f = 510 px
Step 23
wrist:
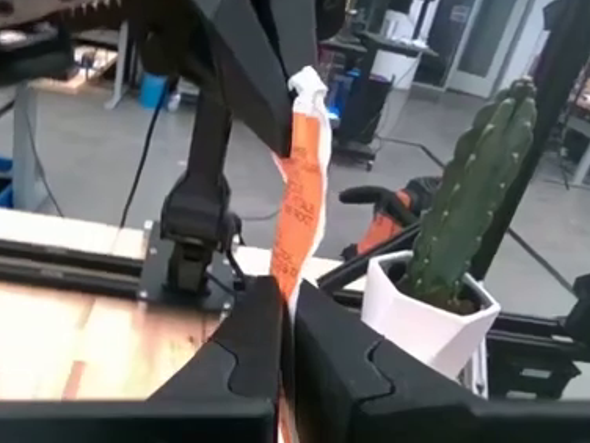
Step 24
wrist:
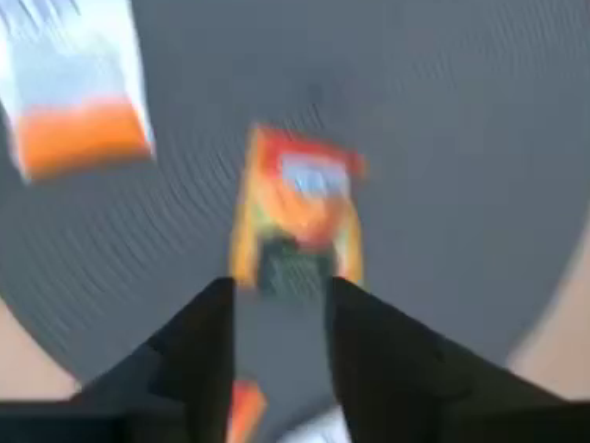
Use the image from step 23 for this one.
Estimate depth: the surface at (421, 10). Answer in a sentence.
That's 12.7 feet.
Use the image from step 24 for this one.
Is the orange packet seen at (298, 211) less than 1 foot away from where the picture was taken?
yes
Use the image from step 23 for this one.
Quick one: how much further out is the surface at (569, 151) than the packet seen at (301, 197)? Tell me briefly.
16.8 feet.
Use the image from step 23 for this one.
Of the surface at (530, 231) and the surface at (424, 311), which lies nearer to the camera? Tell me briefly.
The surface at (424, 311).
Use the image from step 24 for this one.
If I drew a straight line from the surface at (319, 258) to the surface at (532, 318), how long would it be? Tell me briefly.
~0.5 feet
